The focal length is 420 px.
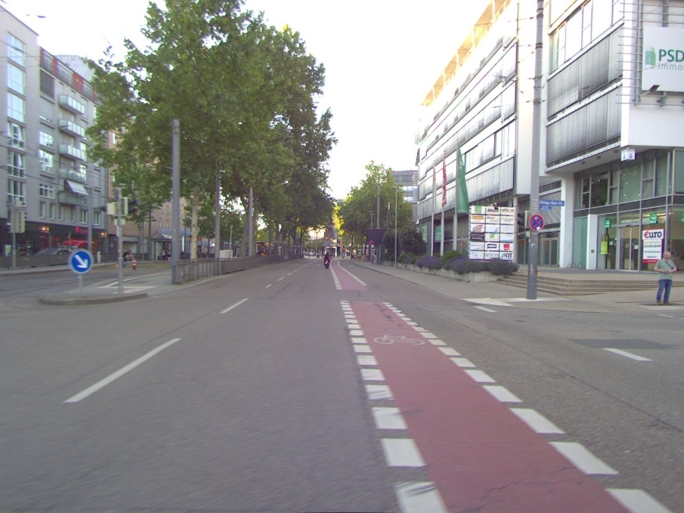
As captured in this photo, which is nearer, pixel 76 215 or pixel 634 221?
pixel 634 221

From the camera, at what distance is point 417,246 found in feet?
144

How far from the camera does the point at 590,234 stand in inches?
1096

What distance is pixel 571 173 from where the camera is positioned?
99.9 ft

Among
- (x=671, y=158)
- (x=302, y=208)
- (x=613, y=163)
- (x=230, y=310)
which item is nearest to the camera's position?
(x=230, y=310)

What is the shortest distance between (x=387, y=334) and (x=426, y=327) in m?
1.42

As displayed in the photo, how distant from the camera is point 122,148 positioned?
63.9 feet

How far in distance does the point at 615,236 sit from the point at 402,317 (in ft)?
73.3

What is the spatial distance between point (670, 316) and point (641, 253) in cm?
1498

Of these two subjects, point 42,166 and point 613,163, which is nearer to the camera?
point 613,163

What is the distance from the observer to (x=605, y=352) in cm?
692

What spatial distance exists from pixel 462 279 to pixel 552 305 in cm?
933

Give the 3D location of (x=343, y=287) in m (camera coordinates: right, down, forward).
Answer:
(0.05, 1.21, 17.37)

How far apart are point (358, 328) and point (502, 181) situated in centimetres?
3344

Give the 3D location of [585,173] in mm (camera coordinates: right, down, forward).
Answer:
(17632, -5793, 30265)

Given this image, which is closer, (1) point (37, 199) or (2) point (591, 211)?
(2) point (591, 211)

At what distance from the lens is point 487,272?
2334 centimetres

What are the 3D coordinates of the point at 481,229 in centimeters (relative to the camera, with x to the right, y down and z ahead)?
(798, -146, 2399)

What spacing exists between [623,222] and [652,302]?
13953 mm

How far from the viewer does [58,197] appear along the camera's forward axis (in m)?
51.0

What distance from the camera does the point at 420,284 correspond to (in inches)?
813

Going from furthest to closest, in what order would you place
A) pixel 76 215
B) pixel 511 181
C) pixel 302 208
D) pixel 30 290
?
pixel 302 208, pixel 76 215, pixel 511 181, pixel 30 290

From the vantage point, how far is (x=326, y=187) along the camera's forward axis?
228 ft
